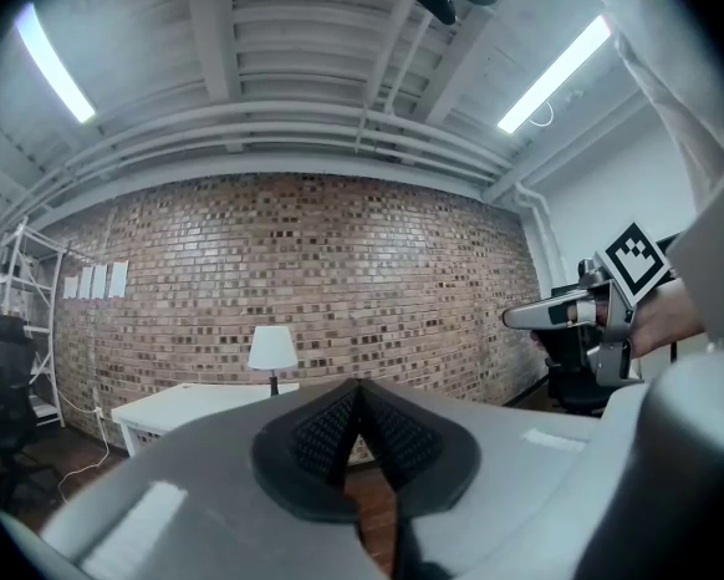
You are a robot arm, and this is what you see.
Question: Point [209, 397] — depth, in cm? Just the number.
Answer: 73.5

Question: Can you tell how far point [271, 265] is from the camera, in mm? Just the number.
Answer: 1209

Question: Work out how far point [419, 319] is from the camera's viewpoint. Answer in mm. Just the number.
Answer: 1428

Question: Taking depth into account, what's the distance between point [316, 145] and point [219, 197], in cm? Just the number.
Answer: 103.3

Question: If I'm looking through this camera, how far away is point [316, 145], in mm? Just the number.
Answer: 1529

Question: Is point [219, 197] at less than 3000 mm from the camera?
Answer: yes

